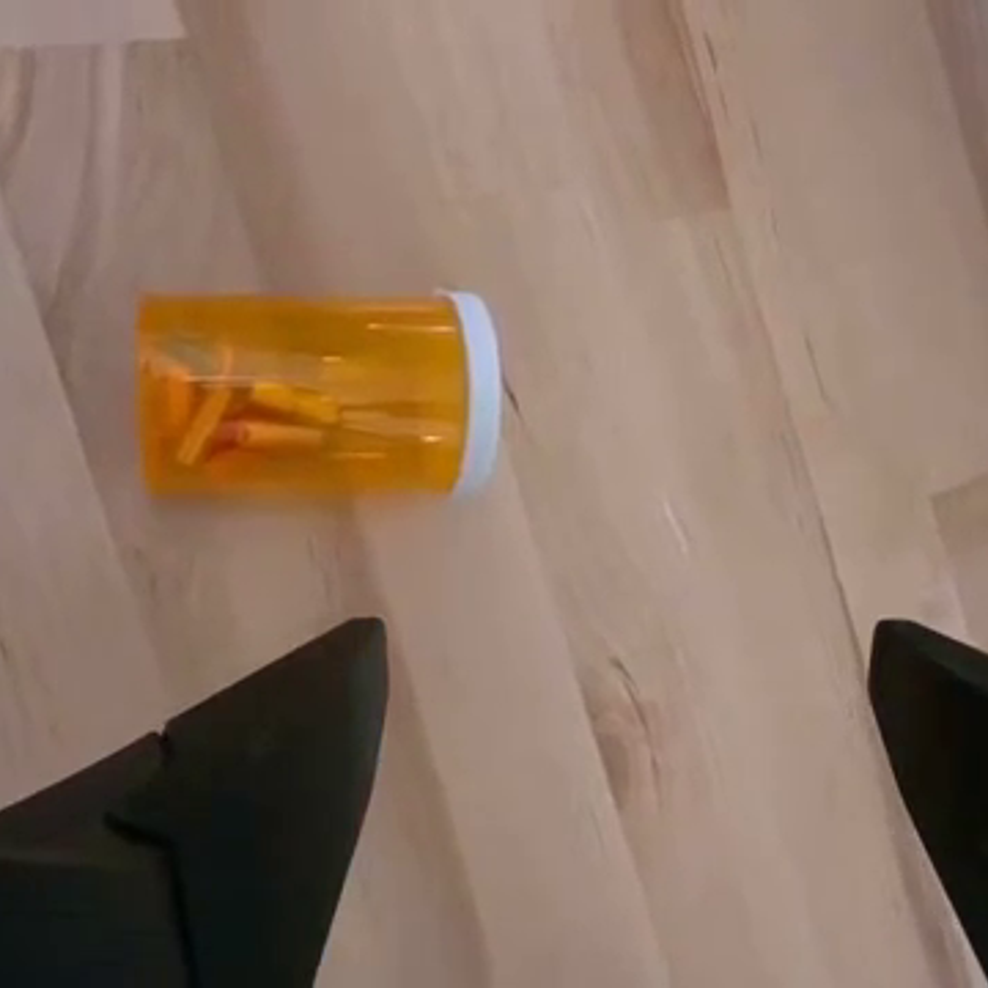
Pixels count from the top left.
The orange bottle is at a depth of 18 centimeters.
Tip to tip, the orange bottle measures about 7 centimeters.
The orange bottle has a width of 4 centimeters.
